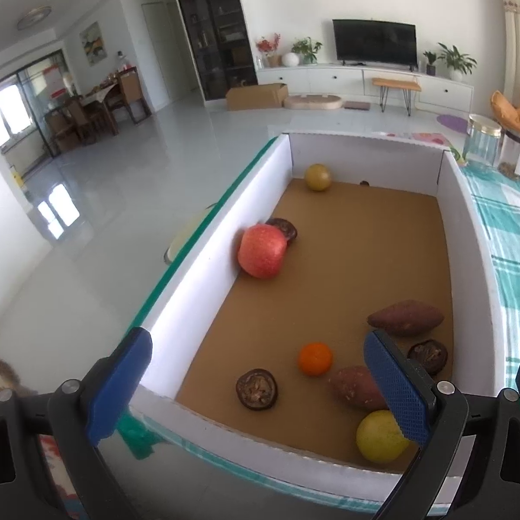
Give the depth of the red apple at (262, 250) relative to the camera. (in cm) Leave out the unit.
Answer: 31.1
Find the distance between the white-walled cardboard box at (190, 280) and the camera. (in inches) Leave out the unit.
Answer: 10.1
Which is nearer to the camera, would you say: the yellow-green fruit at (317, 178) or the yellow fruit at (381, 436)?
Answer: yellow fruit
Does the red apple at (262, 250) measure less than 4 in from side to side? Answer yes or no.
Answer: yes
